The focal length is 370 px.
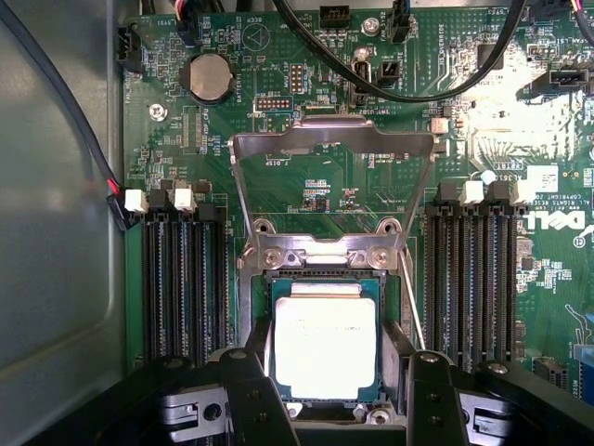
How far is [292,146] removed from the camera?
10.9 cm

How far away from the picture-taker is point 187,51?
0.534 feet

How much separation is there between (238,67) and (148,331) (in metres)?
0.125

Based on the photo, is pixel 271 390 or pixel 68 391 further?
pixel 68 391

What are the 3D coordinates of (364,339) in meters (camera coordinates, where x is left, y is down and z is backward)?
(-0.028, 0.046, -0.148)

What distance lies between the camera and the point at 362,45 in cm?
15.9

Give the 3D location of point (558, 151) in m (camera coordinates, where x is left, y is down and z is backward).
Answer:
(-0.114, -0.033, -0.157)

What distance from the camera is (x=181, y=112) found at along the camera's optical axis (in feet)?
0.536

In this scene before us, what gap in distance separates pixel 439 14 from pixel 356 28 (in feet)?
0.119

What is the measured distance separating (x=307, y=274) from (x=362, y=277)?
0.023 m

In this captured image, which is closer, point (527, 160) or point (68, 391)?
point (68, 391)

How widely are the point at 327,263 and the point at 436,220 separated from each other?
50 mm

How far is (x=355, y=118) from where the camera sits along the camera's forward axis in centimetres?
10.0

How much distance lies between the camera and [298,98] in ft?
0.528

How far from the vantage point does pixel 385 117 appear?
0.523 feet

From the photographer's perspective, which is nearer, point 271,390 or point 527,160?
point 271,390

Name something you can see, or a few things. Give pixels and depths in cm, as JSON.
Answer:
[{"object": "socket", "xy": [320, 254], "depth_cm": 15.7}, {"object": "green board", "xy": [306, 186], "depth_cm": 16.2}, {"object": "cpu", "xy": [325, 348], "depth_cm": 14.8}]

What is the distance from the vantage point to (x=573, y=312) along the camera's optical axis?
158 millimetres
